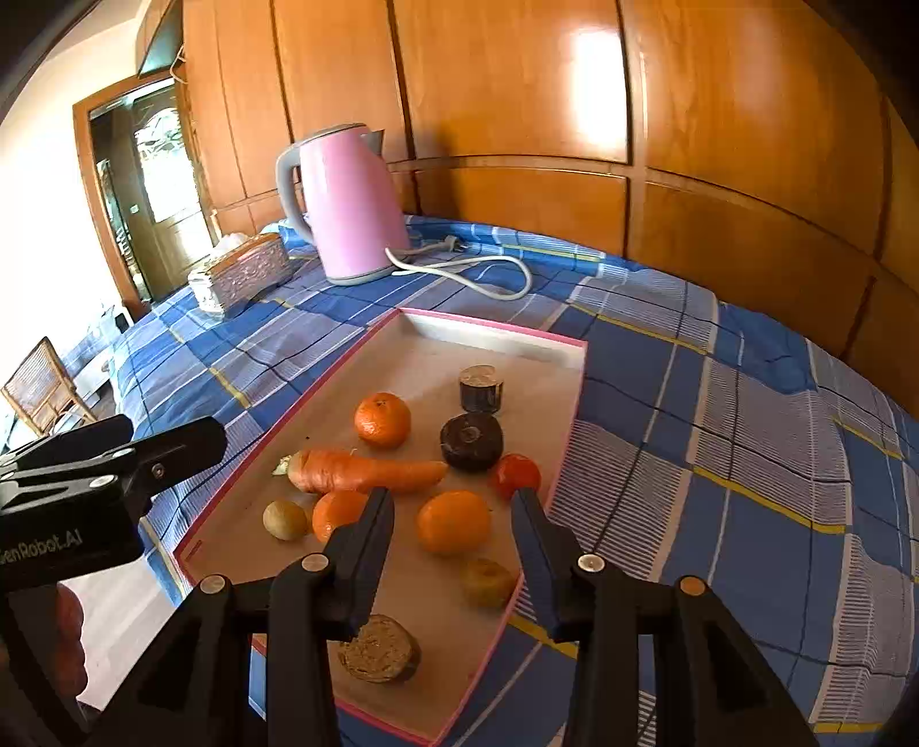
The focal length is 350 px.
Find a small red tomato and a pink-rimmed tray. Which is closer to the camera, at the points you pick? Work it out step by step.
Small red tomato: at (517, 476), depth ≈ 19.9 cm
Pink-rimmed tray: at (494, 328), depth ≈ 31.1 cm
Comparison: 19.9 < 31.1
Closer: small red tomato
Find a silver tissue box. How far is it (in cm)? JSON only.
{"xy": [242, 273], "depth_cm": 49.1}
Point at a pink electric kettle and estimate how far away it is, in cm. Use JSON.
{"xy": [345, 201], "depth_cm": 41.8}
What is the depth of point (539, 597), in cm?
7.5
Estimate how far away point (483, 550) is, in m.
0.186
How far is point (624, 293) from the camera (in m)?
0.377
